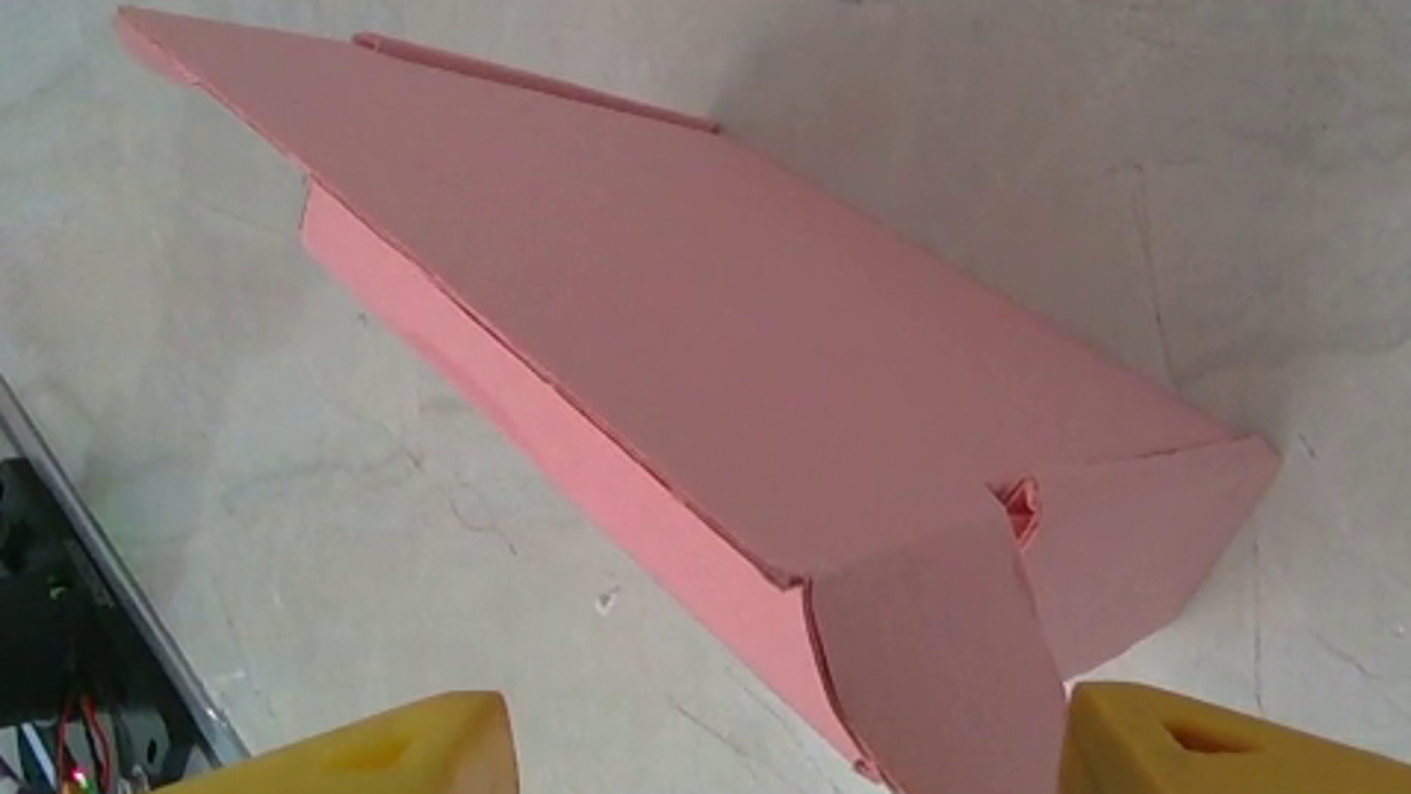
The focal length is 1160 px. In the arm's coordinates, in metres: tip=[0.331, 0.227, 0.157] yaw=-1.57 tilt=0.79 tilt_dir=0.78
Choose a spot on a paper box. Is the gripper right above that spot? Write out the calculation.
Paper box: pixel (907, 497)
Spot straight below the gripper: (862, 719)
Gap right in the image ≈ -0.004 m
Gap up in the image ≈ 0.018 m
Image right, in the arm's axes = (cos(yaw), sin(yaw)) = (cos(-1.57), sin(-1.57)) = (0.001, -1.000)
Image up, in the arm's axes = (-sin(yaw), cos(yaw)) = (1.000, 0.001)
Move = gap right · image right + gap up · image up = -0.004 · (0.001, -1.000) + 0.018 · (1.000, 0.001) = (0.018, 0.004) m
New position = tip + move = (0.331, 0.227) + (0.018, 0.004) = (0.349, 0.231) m
Distance to move = √(0.018² + 0.004²) = 0.018 m
Lined up (within 0.02 m)? 0.018 < 0.02, so yes
